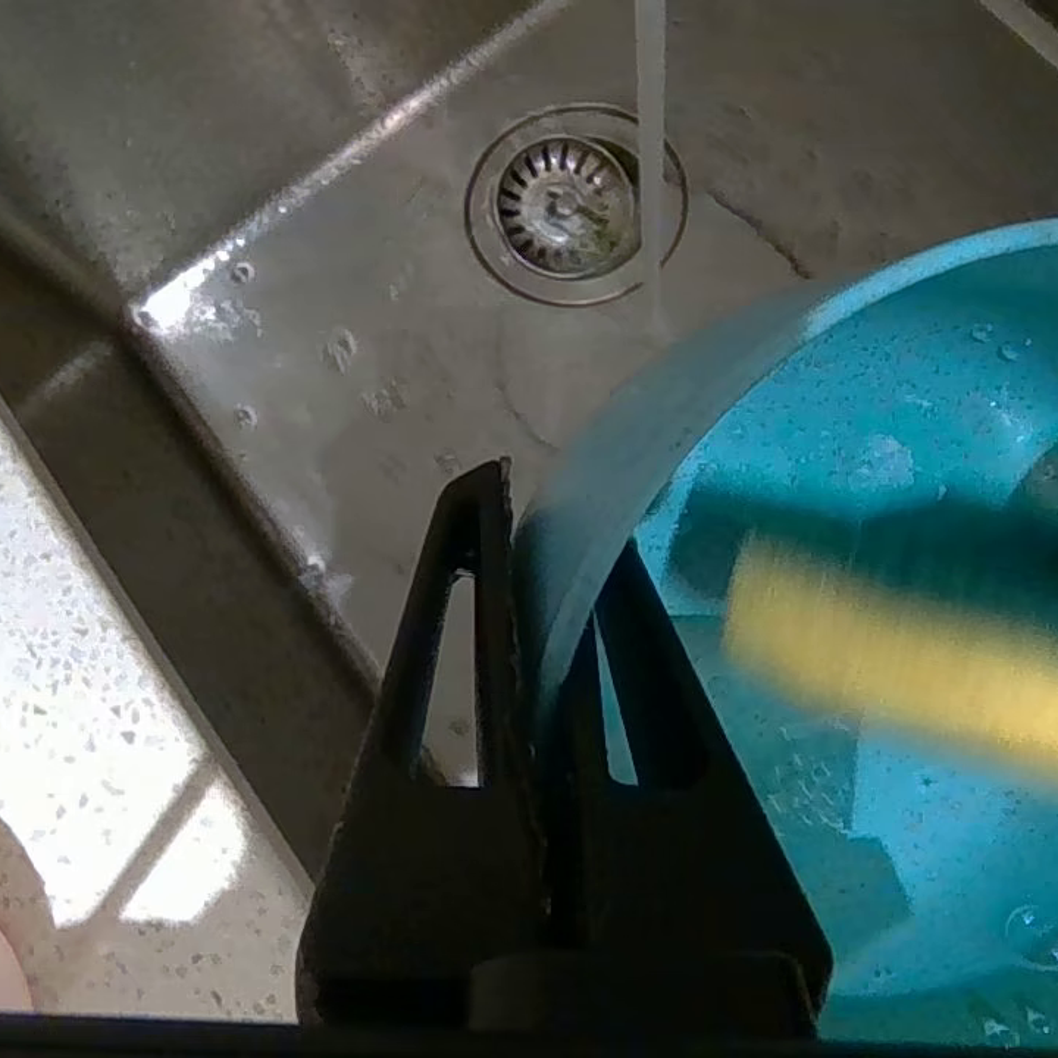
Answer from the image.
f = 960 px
- Would the drain @ (x=556, y=174) go between two walls 40mm apart?
- no
- Depth reading at the drain @ (x=556, y=174) (millimetres)? A rough figure will do.
- 480mm
